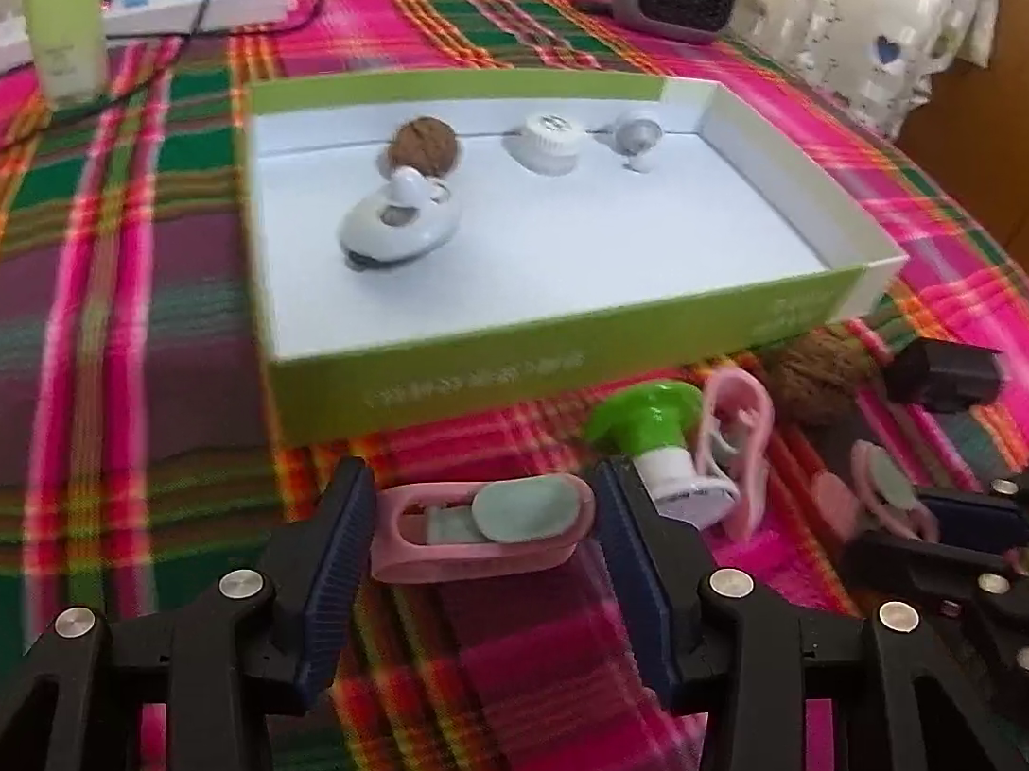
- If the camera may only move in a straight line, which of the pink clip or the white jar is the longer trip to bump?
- The white jar.
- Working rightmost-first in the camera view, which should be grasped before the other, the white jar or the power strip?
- The white jar.
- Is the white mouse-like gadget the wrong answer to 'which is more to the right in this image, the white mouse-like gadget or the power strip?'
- No.
